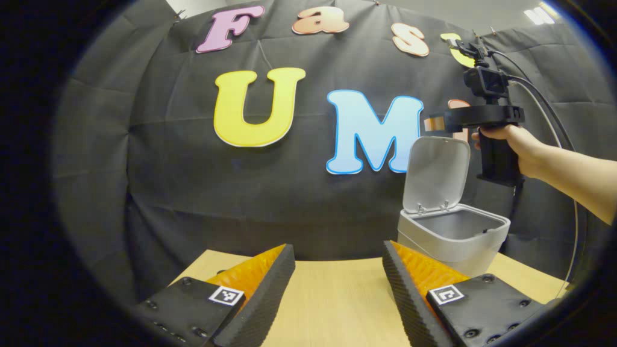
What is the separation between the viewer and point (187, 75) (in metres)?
0.593

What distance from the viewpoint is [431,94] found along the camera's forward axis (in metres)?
0.652

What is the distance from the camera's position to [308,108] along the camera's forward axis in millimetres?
633

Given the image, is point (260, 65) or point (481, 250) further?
point (260, 65)

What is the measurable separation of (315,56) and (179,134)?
0.624 m

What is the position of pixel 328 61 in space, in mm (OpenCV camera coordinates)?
(62, -485, 618)

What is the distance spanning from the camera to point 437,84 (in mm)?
646

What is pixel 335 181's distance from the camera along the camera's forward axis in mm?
676

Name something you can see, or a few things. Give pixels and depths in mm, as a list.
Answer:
- table (337, 309): 391 mm

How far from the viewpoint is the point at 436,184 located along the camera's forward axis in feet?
1.426

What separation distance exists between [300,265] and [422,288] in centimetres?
66.2

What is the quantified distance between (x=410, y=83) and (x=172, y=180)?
42.14 inches

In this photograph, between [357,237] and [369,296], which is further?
[357,237]

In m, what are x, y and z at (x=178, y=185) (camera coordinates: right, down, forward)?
(-0.515, 0.061, 0.634)

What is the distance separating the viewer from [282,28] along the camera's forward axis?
0.593 metres

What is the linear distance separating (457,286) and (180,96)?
90.6cm

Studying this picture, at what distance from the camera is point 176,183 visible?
2.073ft

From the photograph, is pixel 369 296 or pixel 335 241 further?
pixel 335 241
